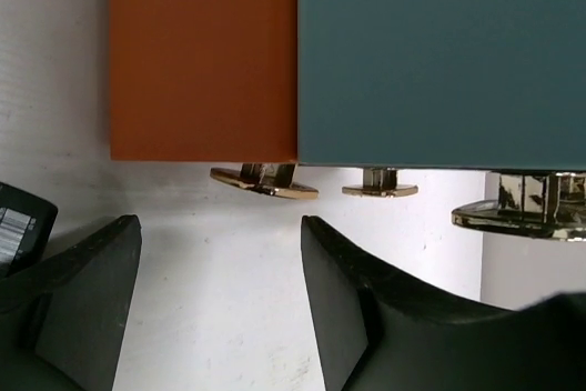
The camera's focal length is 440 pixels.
tool tip to the brass handles located at 264,180, distance please
2.6 centimetres
